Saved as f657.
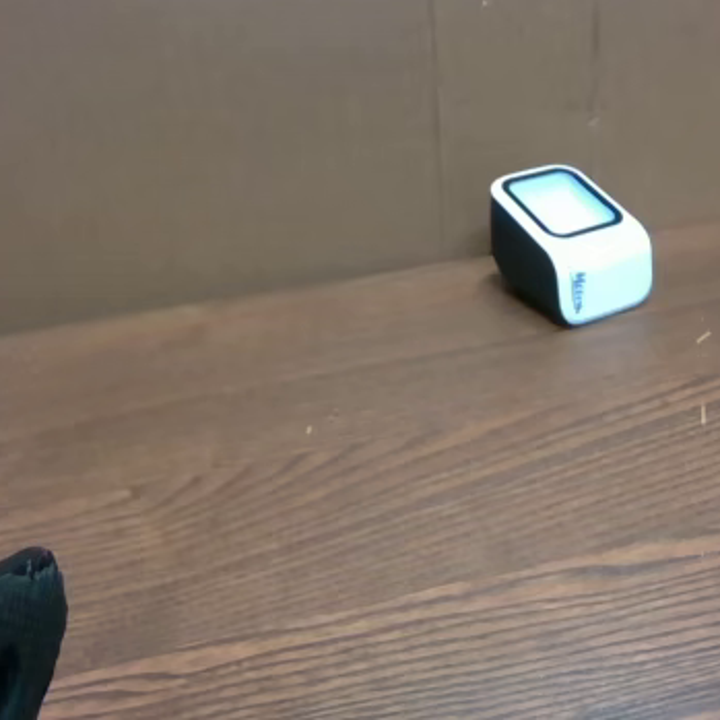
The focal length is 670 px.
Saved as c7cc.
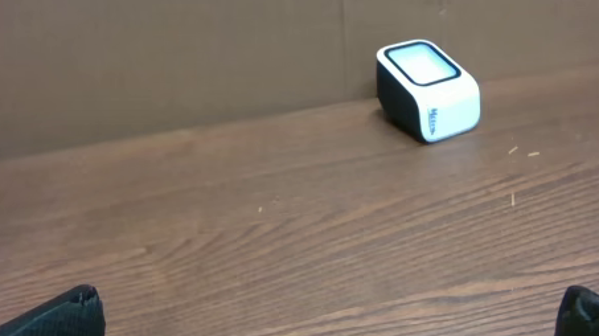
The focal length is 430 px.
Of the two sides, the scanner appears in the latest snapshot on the right.
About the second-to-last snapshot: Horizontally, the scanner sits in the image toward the right.
